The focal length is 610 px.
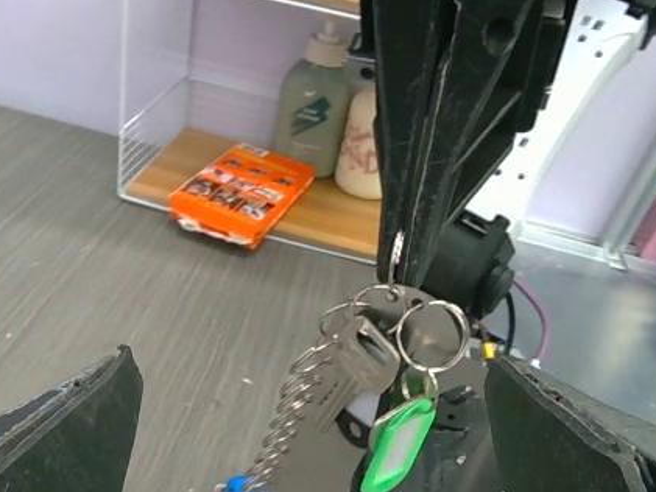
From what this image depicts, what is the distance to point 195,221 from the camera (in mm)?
629

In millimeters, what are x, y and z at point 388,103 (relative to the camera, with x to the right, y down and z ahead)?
(18, -42, 186)

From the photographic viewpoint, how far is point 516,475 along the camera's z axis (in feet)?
0.409

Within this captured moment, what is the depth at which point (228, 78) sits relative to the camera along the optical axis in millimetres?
791

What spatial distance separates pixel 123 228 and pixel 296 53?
30.3cm

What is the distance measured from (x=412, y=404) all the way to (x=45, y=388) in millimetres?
344

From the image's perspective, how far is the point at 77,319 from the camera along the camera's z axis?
0.511 metres

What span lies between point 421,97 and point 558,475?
4.60 inches

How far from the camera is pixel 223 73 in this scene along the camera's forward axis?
0.789 metres

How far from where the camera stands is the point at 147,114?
0.704m

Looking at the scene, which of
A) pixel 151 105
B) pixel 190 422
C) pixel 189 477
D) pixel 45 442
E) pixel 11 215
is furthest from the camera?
pixel 151 105

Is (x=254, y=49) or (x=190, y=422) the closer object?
(x=190, y=422)

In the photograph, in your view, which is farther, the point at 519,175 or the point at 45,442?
the point at 519,175

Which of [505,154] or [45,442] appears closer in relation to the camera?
[45,442]

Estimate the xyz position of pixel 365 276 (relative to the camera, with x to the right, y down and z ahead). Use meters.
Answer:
(0.040, 0.033, 0.652)

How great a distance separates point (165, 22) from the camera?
27.87 inches

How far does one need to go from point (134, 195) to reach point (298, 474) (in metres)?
0.522

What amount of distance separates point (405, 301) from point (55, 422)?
4.64 inches

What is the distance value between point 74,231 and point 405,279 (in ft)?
1.650

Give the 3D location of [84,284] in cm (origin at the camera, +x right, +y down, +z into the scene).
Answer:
(-21.9, 3.5, 55.0)

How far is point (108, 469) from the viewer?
12.3cm

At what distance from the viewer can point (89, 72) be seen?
791 millimetres

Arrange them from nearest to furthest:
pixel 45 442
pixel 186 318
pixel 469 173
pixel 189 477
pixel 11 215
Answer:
pixel 45 442 < pixel 469 173 < pixel 189 477 < pixel 186 318 < pixel 11 215
